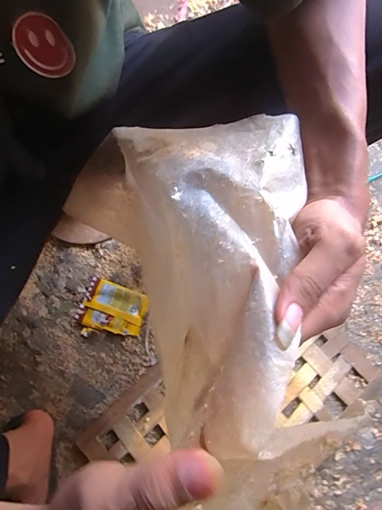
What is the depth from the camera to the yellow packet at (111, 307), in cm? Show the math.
Edge pixels: (77, 311), (147, 310)
Actual size across the view ≈ 15.2 cm
Size in the image = √((147 − 77)² + (311 − 310)²) = 70 px
Focal length ≈ 320 px
Depth = focal length × actual size / size in the image = 320 × 15.2 / 70 = 69.5 cm
